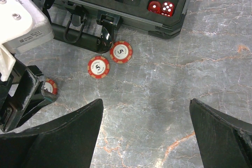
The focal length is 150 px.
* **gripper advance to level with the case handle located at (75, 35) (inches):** 5
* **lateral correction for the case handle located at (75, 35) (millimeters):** 118 to the left
